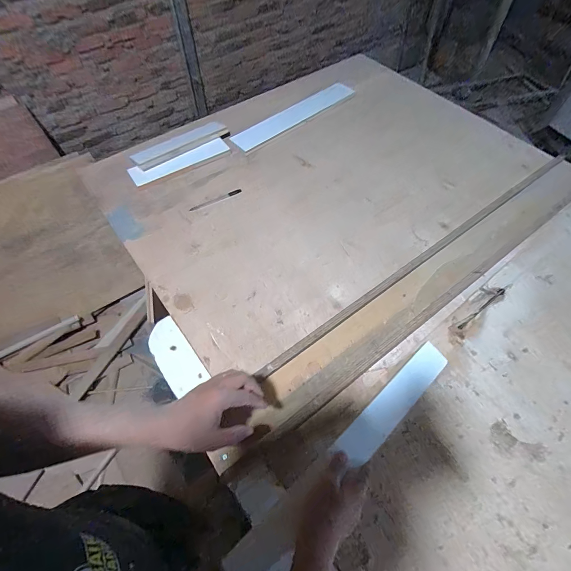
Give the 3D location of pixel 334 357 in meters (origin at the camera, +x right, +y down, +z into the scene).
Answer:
(0.101, 0.149, 0.642)

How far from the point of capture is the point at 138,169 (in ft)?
3.066

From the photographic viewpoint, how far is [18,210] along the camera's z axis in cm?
143.8

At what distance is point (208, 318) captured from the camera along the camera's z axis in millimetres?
711

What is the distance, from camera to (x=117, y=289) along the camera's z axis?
1653 millimetres

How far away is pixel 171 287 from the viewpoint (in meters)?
0.751

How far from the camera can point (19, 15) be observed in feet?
4.193

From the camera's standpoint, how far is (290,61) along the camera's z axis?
2351 millimetres

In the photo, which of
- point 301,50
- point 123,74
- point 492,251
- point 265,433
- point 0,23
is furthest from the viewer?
point 301,50

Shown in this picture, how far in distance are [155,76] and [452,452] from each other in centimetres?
224.3

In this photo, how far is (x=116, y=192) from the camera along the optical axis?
0.927 meters

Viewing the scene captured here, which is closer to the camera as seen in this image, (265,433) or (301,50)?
(265,433)

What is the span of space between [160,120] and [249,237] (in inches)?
64.62

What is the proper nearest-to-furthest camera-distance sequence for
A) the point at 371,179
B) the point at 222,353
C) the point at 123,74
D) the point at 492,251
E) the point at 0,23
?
the point at 222,353 → the point at 492,251 → the point at 371,179 → the point at 0,23 → the point at 123,74

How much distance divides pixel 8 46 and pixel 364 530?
2097 mm

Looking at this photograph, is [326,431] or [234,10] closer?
[326,431]

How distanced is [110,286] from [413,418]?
5.198 ft

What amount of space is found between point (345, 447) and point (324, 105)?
1117 mm

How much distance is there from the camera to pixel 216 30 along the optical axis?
1.915 meters

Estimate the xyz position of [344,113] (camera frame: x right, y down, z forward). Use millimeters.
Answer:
(215, -629, 1140)

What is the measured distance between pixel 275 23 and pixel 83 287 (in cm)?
204.3

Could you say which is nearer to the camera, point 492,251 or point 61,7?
point 492,251

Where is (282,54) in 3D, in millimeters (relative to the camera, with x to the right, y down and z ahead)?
(-25, -1684, 2275)
